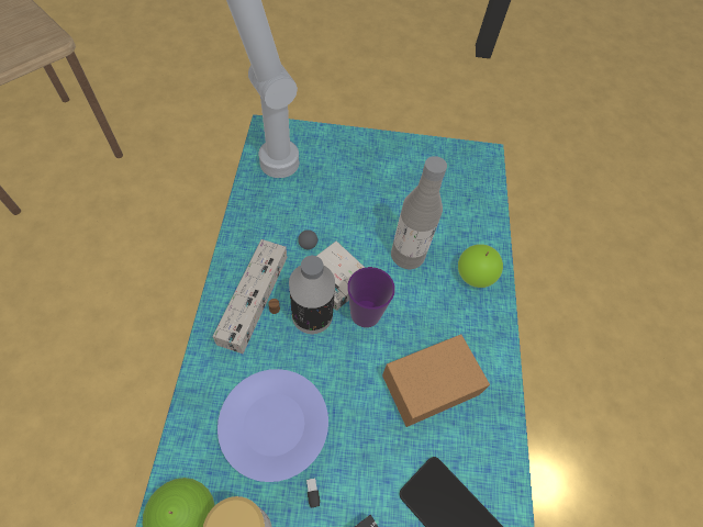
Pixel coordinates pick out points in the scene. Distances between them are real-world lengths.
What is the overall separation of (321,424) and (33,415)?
104.2 cm

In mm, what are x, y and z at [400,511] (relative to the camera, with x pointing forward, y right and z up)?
(658, 65, -329)

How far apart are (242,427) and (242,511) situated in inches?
6.50

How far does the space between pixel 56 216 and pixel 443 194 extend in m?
1.358

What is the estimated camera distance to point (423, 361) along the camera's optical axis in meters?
0.708

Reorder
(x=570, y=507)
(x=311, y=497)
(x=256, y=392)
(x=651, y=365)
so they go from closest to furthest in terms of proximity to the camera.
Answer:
(x=311, y=497)
(x=256, y=392)
(x=570, y=507)
(x=651, y=365)

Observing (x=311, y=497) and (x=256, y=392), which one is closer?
(x=311, y=497)

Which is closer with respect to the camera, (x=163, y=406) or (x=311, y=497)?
(x=311, y=497)

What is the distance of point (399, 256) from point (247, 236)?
0.869 feet

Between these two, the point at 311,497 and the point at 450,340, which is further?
the point at 450,340

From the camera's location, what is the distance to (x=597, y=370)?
1.496m

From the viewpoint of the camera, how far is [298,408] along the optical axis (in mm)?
713

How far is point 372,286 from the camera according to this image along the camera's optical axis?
2.535 ft

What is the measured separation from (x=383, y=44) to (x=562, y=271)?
1285mm

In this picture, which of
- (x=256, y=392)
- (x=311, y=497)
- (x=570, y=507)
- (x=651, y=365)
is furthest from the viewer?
(x=651, y=365)

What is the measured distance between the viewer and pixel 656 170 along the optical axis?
193.5 cm

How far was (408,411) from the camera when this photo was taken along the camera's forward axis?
0.676m

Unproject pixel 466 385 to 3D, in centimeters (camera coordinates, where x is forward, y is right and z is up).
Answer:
(69.4, 16.1, -17.2)

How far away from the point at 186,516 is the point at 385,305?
0.360 metres

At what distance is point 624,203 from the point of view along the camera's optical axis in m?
1.839

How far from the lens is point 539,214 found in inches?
70.34

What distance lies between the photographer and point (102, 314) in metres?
1.484

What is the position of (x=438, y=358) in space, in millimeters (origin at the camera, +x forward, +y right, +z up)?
(712, 126, -137)
